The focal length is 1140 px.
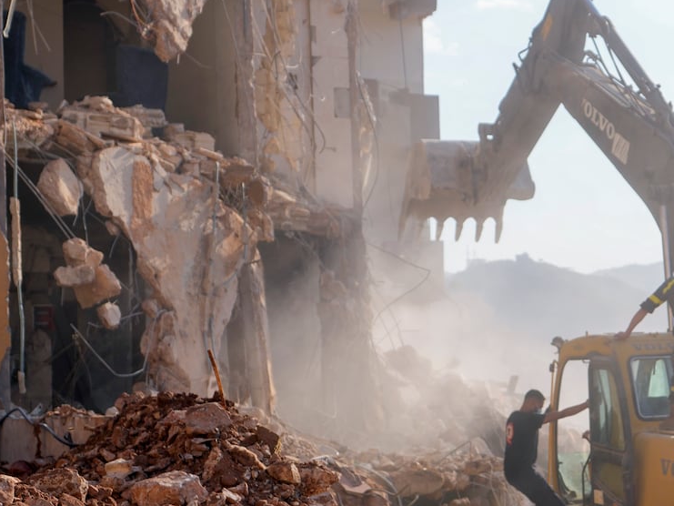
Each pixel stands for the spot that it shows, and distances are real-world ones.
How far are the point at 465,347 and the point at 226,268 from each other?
64.6ft

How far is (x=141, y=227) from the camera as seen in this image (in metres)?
11.0

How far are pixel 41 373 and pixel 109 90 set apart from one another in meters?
4.38

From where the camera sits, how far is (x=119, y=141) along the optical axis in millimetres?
11118

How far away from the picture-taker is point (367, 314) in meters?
15.2

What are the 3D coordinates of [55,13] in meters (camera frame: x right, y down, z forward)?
(-3.21, -2.74, 13.73)

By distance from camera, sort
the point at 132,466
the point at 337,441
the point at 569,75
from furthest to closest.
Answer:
1. the point at 337,441
2. the point at 569,75
3. the point at 132,466

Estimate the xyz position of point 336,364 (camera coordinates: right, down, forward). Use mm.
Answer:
(-6, 1449, 14847)

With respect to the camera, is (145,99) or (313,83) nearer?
(145,99)

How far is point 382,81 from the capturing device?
93.0 ft

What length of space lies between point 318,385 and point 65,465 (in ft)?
30.0

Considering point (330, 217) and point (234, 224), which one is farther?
point (330, 217)

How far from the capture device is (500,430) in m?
17.8

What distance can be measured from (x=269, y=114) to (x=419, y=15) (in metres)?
16.3

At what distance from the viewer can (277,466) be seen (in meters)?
5.56

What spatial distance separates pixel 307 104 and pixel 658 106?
651 cm

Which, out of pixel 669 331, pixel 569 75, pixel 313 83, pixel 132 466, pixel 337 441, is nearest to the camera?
pixel 132 466

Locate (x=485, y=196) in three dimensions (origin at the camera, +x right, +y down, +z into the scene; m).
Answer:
(1.77, -0.68, 13.56)

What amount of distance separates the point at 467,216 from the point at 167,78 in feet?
12.8

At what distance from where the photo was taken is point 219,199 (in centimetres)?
1186

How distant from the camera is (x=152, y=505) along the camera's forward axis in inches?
195

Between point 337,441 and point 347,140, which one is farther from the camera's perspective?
point 347,140

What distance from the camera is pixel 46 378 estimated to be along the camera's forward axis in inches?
498
